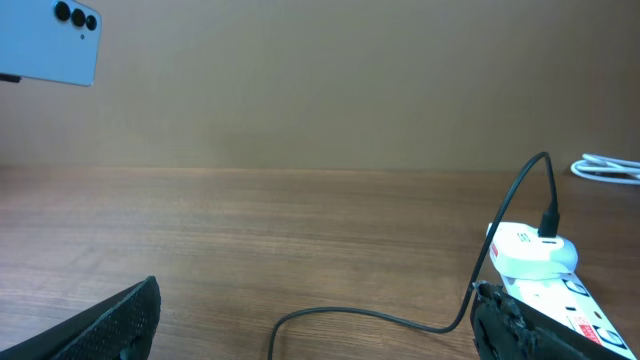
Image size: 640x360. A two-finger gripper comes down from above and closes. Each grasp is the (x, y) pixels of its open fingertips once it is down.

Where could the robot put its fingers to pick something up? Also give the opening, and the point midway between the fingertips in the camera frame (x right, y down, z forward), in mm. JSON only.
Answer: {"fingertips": [[491, 213], [517, 222]], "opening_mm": 27, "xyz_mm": [193, 40, 333]}

